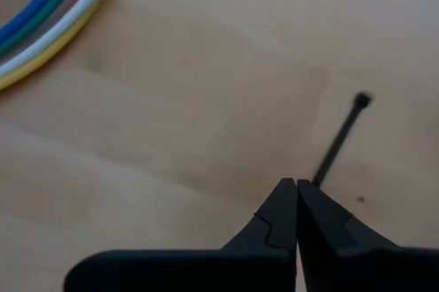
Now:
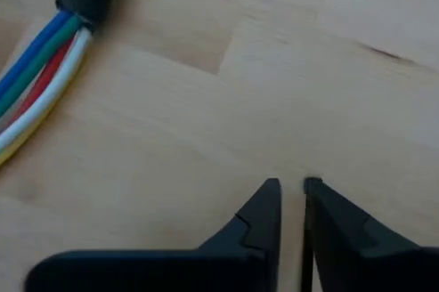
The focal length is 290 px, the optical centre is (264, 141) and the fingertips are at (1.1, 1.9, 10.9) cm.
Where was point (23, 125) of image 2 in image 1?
[83, 7]
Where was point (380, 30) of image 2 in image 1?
out of view
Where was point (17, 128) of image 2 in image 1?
[78, 10]
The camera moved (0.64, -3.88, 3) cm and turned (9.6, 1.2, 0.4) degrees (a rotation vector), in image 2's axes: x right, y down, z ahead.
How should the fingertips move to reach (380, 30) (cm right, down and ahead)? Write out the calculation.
Same point in image 1: out of view, so can't triangulate
Depth ~ 15.1 cm
Right of the camera = (x - centre x) * depth / focal length = (380 - 264) * 15.1 / 290 = 6.0 cm
Down from the camera = (y - centre y) * depth / focal length = (30 - 141) * 15.1 / 290 = -5.8 cm
Offset = (right, down, depth) - fingertips = (6.0, -5.8, 15.1) - (1.1, 1.9, 10.9) = (4.9, -7.7, 4.2) cm
Would the fingertips close on that exact spot? no
